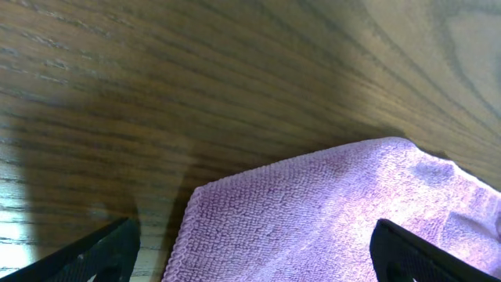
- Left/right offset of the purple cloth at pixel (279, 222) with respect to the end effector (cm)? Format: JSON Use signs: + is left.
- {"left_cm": -1.3}
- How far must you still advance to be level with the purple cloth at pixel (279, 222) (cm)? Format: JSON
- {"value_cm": 1.4}
